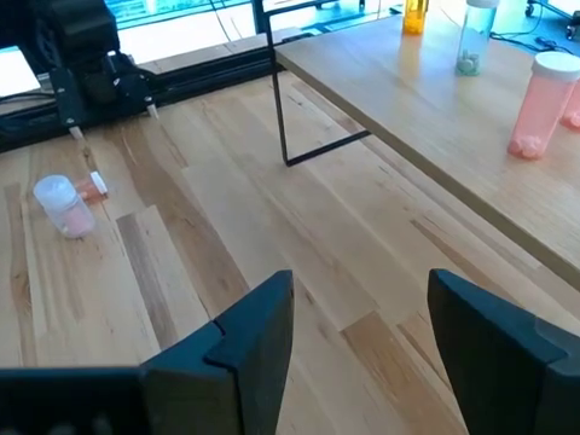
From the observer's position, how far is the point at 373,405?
28.2 centimetres

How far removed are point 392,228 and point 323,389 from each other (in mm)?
181

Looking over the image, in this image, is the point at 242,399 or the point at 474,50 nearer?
the point at 242,399

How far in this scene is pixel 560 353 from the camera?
0.06 metres

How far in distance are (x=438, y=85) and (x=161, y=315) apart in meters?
0.31

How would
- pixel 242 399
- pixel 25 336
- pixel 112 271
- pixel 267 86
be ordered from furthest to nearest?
pixel 267 86, pixel 112 271, pixel 25 336, pixel 242 399

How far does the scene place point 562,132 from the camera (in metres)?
0.26

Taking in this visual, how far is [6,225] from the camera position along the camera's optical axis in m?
0.47

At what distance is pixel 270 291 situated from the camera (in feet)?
0.30

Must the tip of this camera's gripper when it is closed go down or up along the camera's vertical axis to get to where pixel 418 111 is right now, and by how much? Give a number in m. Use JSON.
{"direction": "up", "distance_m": 0.099}

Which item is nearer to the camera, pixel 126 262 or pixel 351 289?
pixel 351 289

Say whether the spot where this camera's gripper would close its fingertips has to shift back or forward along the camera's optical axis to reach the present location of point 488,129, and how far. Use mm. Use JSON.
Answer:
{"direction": "forward", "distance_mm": 158}

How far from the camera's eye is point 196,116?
1.978 ft

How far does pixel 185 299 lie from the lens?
0.37 m

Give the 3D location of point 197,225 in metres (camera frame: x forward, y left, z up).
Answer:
(0.436, 0.098, -0.009)

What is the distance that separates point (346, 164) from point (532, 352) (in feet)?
1.44

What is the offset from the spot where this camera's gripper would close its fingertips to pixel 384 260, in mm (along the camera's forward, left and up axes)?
(269, -71, -23)

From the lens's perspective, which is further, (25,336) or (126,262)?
(126,262)

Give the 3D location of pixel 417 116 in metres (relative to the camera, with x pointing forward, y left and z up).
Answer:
(0.286, -0.096, 0.076)

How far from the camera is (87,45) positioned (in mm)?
534

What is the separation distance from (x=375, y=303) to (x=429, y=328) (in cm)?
5.0

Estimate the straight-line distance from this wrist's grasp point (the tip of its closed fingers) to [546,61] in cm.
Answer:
19.0

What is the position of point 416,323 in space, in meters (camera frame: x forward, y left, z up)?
(0.325, -0.108, -0.090)

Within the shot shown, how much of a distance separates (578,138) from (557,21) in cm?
363.8

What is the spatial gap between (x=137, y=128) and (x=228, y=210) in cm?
24.1

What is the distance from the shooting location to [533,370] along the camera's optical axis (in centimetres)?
5.7

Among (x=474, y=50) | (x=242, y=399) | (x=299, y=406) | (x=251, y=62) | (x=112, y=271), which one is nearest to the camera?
(x=242, y=399)
